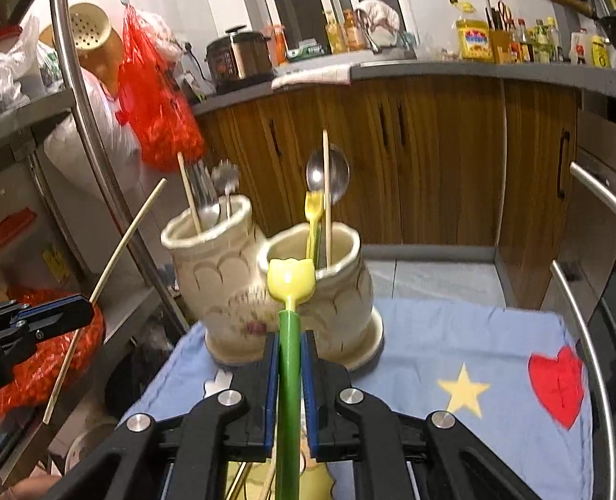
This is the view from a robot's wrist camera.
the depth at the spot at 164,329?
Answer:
77.6 cm.
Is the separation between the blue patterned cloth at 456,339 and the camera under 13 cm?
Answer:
No.
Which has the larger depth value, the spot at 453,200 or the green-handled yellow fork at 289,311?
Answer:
The spot at 453,200.
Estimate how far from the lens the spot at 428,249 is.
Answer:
113.1 cm.
